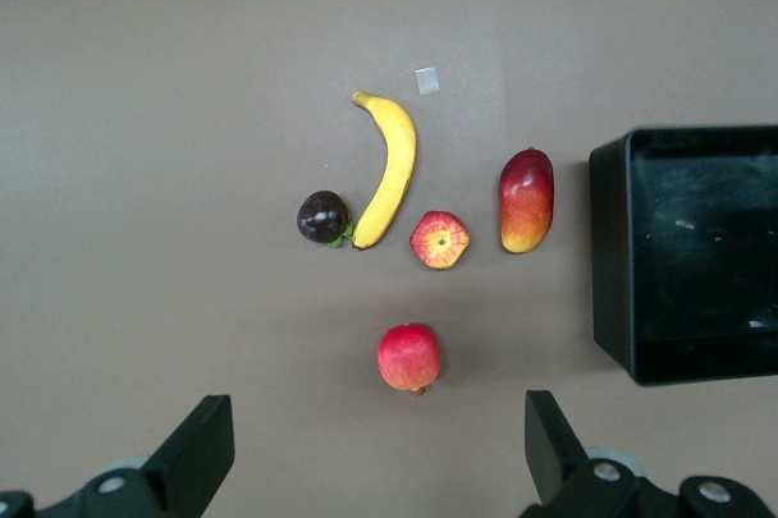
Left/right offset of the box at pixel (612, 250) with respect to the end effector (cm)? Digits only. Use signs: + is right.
22.0
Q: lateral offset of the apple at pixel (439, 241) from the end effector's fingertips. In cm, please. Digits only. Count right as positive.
3.9
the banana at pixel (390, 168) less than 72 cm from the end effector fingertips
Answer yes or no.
yes
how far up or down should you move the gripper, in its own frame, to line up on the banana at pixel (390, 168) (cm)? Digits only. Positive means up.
8.2
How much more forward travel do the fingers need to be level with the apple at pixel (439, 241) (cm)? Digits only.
40.0
